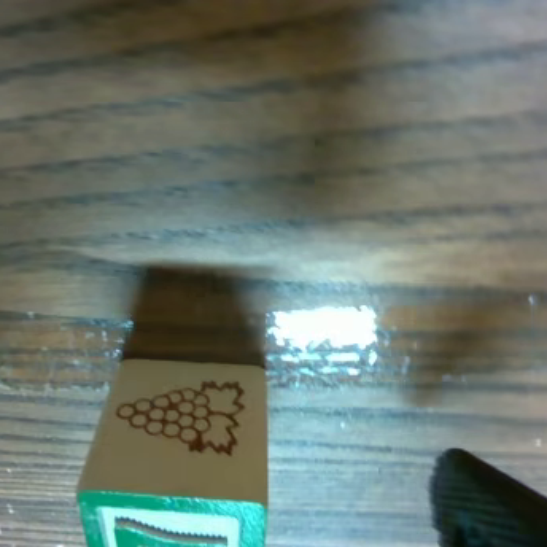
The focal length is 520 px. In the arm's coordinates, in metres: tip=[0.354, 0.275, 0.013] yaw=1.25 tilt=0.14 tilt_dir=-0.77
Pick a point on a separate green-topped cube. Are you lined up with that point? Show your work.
Separate green-topped cube: at (172, 484)
Spot straight below the gripper: (207, 473)
Gap right in the picture ≈ -0.004 m
Gap up in the picture ≈ 0.013 m (measured in the arm's xy plane; from this camera angle, the point appears below the landing spot)
Picture right, in the arm's axes = (cos(yaw), sin(yaw)) = (cos(1.25), sin(1.25)) = (0.315, 0.949)
Picture up, in the arm's axes = (-sin(yaw), cos(yaw)) = (-0.949, 0.315)
Move = gap right · picture right + gap up · picture up = -0.004 · (0.315, 0.949) + 0.013 · (-0.949, 0.315) = (-0.014, 0.000) m
New position = tip + move = (0.354, 0.275) + (-0.014, 0.000) = (0.340, 0.275) m
Length of the move = √((-0.014)² + 0.000²) = 0.014 m
Lined up (within 0.02 m)? 0.014 < 0.02, so yes
